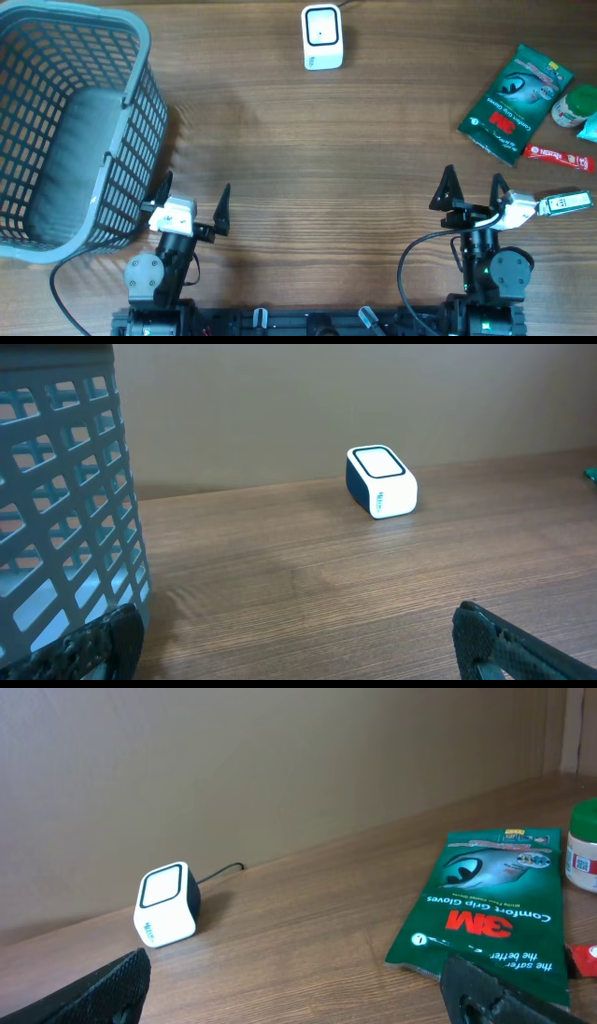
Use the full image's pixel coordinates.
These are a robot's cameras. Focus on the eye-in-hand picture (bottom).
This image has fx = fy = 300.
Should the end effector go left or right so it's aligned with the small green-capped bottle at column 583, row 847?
right
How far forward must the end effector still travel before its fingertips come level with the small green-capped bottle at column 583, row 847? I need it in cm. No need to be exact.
21
